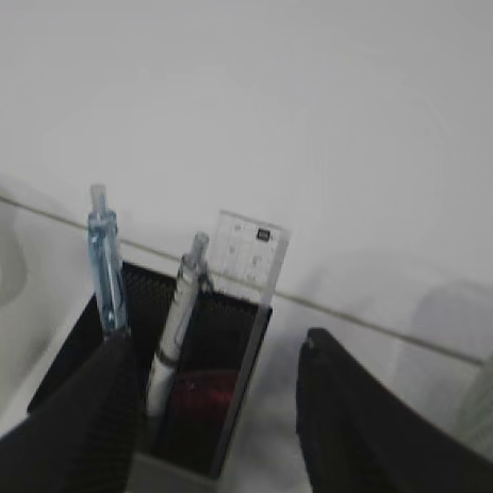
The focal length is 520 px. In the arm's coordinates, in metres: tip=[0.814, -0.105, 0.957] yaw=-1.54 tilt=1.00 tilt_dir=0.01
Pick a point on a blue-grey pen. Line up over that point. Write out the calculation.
Blue-grey pen: at (103, 231)
Spot straight below the gripper: (198, 468)
Offset right in the image: about -0.039 m
Offset up in the image: about 0.065 m
Image right, in the arm's axes = (cos(yaw), sin(yaw)) = (cos(-1.54), sin(-1.54)) = (0.031, -1.000)
Image up, in the arm's axes = (-sin(yaw), cos(yaw)) = (1.000, 0.031)
Move = offset right * image right + offset up * image up = -0.039 * (0.031, -1.000) + 0.065 * (1.000, 0.031) = (0.064, 0.041) m
Target = tip + move = (0.814, -0.105) + (0.064, 0.041) = (0.878, -0.064) m
Distance to move = sqrt(0.064^2 + 0.041^2) = 0.076 m
Lined up already (within 0.02 m)? 0.076 >= 0.02, so no
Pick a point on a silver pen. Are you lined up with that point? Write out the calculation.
Silver pen: at (193, 263)
Spot straight below the gripper: (198, 468)
Offset right in the image: about -0.005 m
Offset up in the image: about 0.059 m
Image right, in the arm's axes = (cos(yaw), sin(yaw)) = (cos(-1.54), sin(-1.54)) = (0.031, -1.000)
Image up, in the arm's axes = (-sin(yaw), cos(yaw)) = (1.000, 0.031)
Move = offset right * image right + offset up * image up = -0.005 * (0.031, -1.000) + 0.059 * (1.000, 0.031) = (0.059, 0.007) m
Target = tip + move = (0.814, -0.105) + (0.059, 0.007) = (0.873, -0.098) m
Distance to move = sqrt(0.059^2 + 0.007^2) = 0.059 m
Lined up (within 0.02 m)? 0.059 >= 0.02, so no
